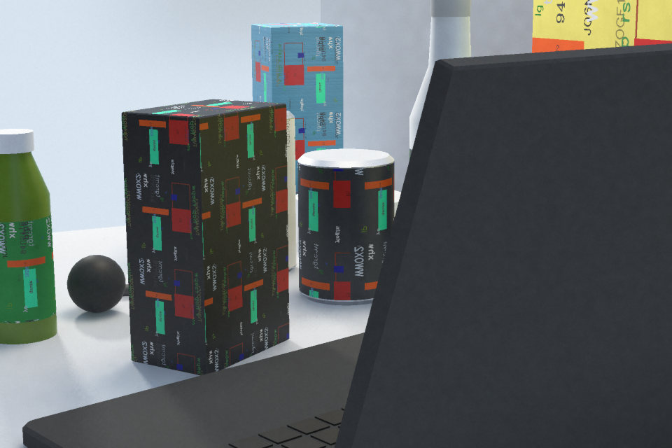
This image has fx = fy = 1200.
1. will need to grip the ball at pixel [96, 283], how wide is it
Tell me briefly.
Looks like 4.1 cm.
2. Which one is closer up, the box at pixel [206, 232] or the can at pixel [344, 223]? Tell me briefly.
The box, by the look of it.
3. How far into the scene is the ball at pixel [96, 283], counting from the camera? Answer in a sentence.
That's 87.1 cm.
